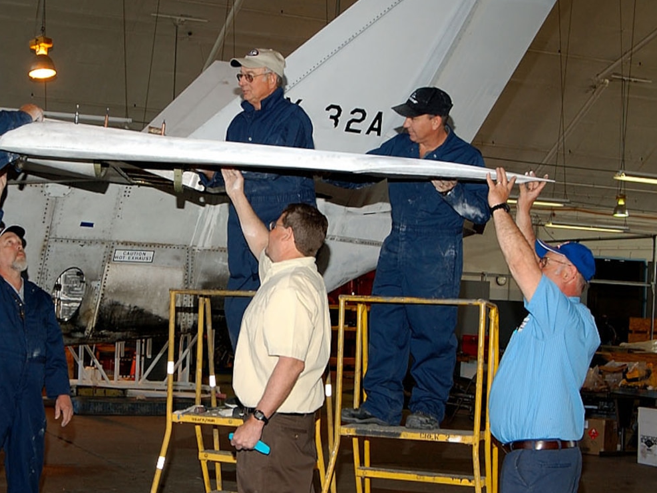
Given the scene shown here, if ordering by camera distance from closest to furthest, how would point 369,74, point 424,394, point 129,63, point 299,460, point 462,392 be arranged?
1. point 299,460
2. point 424,394
3. point 369,74
4. point 462,392
5. point 129,63

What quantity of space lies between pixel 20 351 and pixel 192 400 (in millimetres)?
7830

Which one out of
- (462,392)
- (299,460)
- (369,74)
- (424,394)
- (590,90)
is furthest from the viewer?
(590,90)

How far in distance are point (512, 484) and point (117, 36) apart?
1759 centimetres

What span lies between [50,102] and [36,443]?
16.9m

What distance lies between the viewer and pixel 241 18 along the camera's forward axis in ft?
67.9

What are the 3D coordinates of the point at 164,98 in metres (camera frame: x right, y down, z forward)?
(-3.70, -3.32, 21.62)

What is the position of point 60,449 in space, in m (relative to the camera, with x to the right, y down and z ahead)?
(-3.12, 2.37, 10.84)

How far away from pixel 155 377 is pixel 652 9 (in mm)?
15371

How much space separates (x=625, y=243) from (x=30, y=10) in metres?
23.0

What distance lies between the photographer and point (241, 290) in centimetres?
546

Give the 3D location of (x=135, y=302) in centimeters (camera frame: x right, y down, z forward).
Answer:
(-181, 53, 887)

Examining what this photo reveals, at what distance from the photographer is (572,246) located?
4.82 meters

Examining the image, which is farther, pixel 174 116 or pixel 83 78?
pixel 83 78

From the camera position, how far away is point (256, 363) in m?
4.37

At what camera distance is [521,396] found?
179 inches

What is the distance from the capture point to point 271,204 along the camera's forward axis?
5291 millimetres

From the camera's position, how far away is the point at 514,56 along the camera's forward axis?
9.13m

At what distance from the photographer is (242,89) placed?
5519mm

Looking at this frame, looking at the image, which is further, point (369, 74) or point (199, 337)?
point (369, 74)

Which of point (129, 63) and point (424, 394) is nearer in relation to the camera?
point (424, 394)

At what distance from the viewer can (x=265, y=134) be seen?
5392 millimetres

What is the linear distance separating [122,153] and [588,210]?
84.8ft
